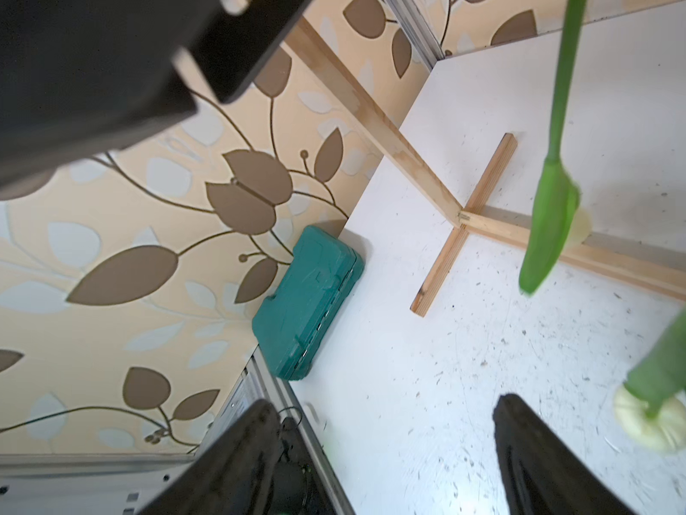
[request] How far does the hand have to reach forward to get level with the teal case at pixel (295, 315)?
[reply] The forward distance from the fingertips along the gripper's pointing direction to the teal case at pixel (295, 315) is 349 mm.
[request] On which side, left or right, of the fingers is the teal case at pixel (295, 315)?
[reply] Relative to the end effector, the teal case at pixel (295, 315) falls on the left.
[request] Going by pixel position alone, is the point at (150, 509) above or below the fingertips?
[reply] In the picture, the point at (150, 509) is below the fingertips.
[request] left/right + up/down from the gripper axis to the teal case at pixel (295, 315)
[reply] The sideways and vertical offset from the gripper's axis to the teal case at pixel (295, 315) is 155 mm to the left and 236 mm down.
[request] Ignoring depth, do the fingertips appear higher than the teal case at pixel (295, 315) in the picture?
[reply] No.
